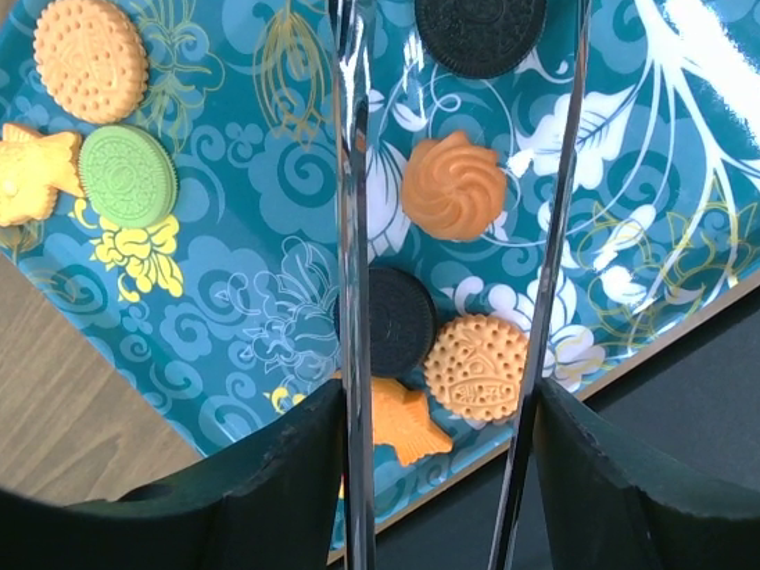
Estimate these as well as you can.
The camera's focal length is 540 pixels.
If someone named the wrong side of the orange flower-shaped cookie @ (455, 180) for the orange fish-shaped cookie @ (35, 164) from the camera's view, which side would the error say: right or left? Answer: right
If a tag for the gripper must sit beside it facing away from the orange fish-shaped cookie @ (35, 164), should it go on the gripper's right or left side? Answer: right
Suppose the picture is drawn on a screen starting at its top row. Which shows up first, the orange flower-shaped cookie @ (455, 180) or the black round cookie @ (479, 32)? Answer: the black round cookie
